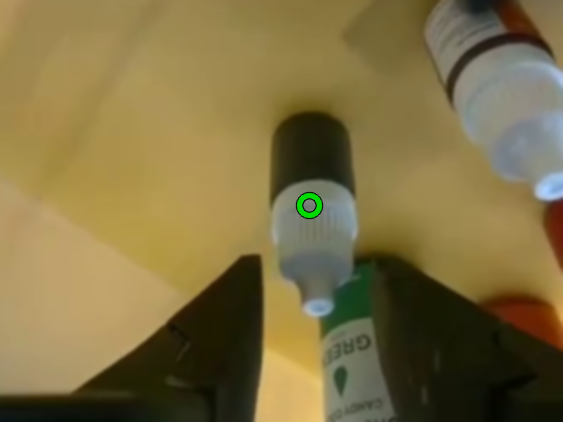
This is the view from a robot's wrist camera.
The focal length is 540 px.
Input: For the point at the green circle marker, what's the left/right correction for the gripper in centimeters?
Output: Around 0.4cm left.
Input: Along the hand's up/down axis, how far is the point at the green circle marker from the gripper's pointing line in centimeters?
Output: Roughly 1.7cm up.
